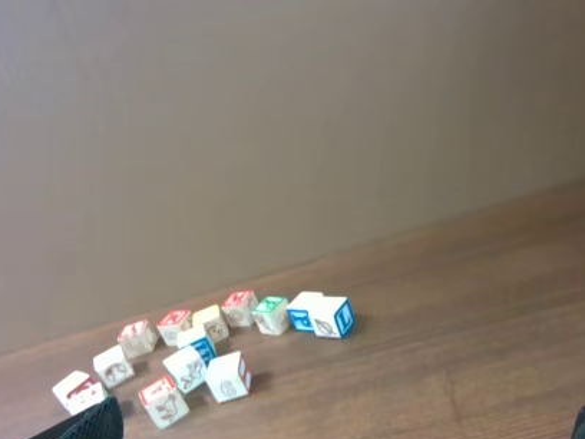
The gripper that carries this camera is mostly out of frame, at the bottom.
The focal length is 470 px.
Prompt: Would the gripper have to move left or right to meet the cube at (161,396)?
Response: Left, judging by the image.

Prompt: How far forward must the end effector still travel before its fingertips come level with the cube at (161,396) (cm)?
Response: 24.6 centimeters along the approach axis.

